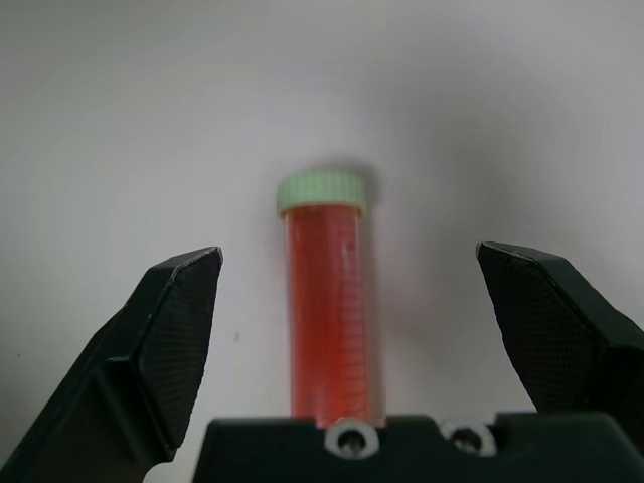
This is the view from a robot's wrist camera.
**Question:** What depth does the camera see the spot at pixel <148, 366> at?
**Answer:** 62 mm

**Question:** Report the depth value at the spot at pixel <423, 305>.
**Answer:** 152 mm

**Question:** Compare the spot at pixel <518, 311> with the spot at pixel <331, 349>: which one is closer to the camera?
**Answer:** The spot at pixel <518, 311>

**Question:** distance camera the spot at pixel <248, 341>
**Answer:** 147 mm

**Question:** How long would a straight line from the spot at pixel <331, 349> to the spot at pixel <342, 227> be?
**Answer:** 43 mm

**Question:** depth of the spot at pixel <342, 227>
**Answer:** 144 mm

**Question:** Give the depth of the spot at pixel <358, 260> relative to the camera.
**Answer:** 150 mm

